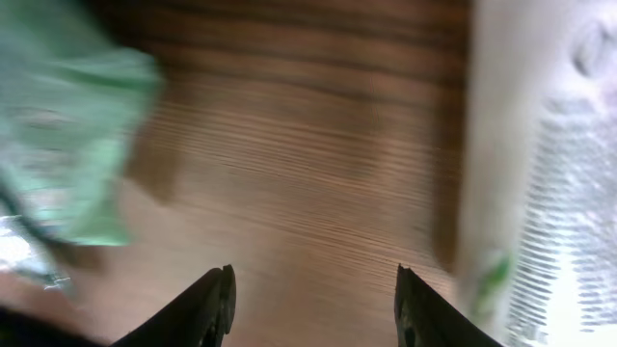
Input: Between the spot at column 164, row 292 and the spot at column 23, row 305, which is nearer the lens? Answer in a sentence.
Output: The nearer to the camera, of the spot at column 23, row 305 and the spot at column 164, row 292, is the spot at column 164, row 292.
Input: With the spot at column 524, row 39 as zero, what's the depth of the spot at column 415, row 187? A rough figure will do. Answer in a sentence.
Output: Subtracting the depth of the spot at column 524, row 39 from that of the spot at column 415, row 187 gives 3cm.
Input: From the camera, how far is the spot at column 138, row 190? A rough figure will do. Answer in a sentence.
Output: From the lens, the spot at column 138, row 190 is about 16cm away.
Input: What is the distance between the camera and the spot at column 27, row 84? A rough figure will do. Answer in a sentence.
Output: The image puts the spot at column 27, row 84 at a depth of 7cm.
